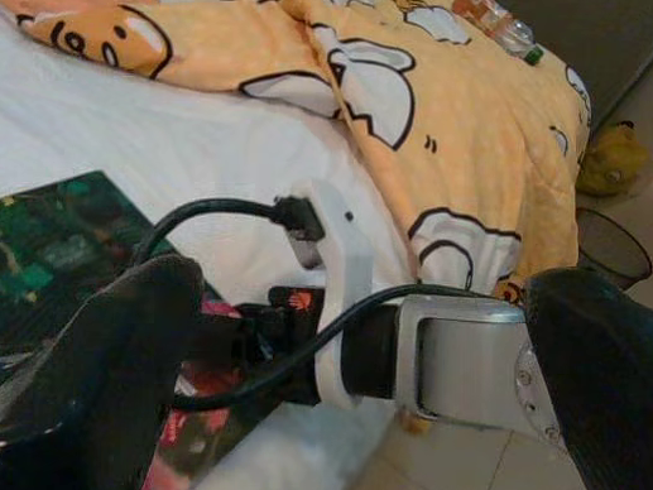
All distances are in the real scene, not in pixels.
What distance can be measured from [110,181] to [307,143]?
191 millimetres

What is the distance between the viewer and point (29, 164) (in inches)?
13.76

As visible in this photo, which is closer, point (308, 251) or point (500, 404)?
point (500, 404)

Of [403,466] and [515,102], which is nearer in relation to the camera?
[515,102]

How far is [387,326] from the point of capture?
0.248 m

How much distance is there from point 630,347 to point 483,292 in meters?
0.460

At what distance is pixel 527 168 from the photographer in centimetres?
58.3

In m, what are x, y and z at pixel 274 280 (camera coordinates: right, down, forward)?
(-0.035, 0.025, 0.357)

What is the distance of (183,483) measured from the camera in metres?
0.246

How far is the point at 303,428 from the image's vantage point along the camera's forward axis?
1.008 ft

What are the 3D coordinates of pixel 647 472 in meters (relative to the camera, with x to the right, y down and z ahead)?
(0.041, 0.029, 0.067)

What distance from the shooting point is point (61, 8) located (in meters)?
0.456

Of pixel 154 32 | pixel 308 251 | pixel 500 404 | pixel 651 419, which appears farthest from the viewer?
pixel 154 32

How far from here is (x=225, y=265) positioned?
1.146 ft

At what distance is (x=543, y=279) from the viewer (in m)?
0.097

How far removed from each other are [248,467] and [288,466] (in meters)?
0.028

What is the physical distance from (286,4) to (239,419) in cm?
46.1
